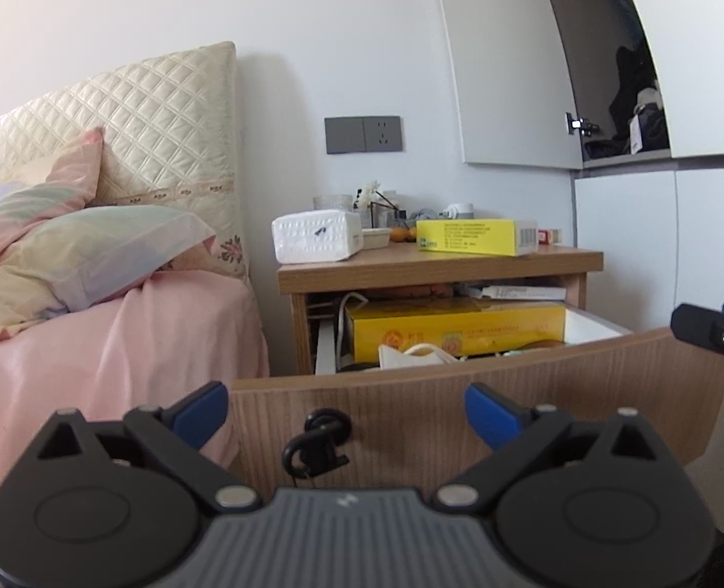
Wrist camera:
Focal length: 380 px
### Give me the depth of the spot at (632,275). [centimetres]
66.7

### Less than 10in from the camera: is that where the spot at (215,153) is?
no

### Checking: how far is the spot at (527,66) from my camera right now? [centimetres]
75.4

